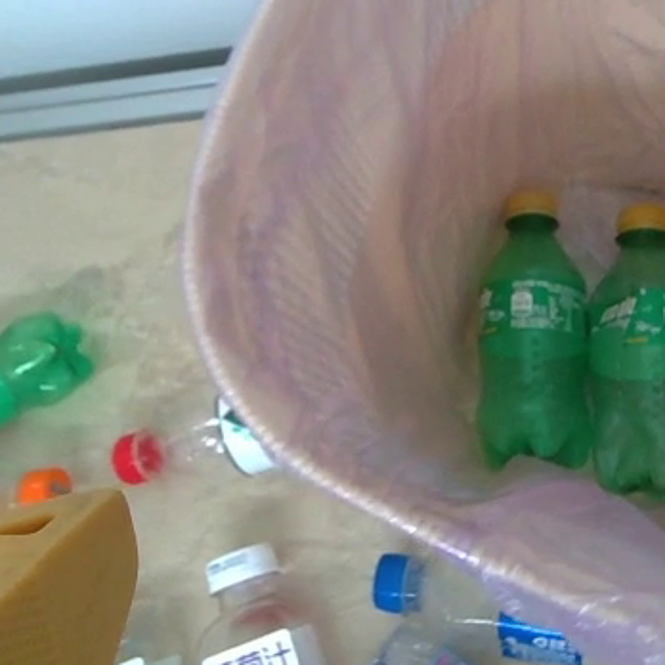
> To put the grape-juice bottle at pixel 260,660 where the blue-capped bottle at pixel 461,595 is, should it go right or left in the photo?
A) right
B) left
A)
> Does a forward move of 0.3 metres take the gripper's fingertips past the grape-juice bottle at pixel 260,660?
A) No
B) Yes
B)
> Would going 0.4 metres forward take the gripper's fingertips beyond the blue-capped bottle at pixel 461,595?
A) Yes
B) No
A)
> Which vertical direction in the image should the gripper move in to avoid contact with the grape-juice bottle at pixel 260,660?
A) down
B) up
B)
